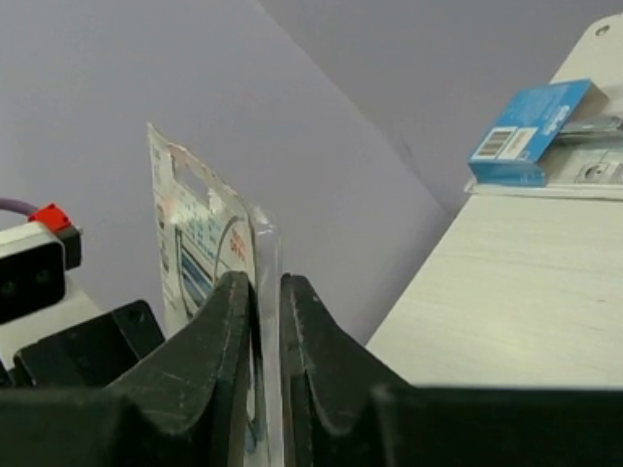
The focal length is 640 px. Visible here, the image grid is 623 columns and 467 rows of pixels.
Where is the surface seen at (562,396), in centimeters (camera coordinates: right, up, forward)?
(1.3, -0.8, 3.5)

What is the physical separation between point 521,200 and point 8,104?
25.61 inches

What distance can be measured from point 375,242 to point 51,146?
0.540 m

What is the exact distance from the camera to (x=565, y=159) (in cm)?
44.3

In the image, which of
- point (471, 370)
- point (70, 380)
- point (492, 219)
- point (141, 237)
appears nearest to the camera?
point (70, 380)

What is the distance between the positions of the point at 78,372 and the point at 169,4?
0.718 m

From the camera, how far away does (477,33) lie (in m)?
0.771

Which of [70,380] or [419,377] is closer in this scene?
[70,380]

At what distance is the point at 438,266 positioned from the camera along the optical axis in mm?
465

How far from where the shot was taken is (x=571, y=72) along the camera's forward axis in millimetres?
521

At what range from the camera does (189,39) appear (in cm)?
91.0

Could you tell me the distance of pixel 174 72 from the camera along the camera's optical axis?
0.900 metres

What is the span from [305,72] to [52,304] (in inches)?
29.50

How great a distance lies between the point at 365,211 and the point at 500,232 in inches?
24.91

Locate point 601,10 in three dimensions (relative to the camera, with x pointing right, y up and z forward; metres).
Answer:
(0.292, 0.226, 0.649)

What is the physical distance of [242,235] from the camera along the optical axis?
0.464ft

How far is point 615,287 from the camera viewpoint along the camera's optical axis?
13.63 inches

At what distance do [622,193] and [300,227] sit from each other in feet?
2.152

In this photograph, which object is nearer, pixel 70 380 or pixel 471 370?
pixel 70 380

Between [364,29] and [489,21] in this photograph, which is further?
[364,29]

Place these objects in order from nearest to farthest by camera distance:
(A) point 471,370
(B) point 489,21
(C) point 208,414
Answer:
(C) point 208,414 → (A) point 471,370 → (B) point 489,21

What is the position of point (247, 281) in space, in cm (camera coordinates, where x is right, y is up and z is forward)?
(-1.4, -1.0, 13.4)

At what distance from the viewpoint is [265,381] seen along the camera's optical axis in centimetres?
14.2
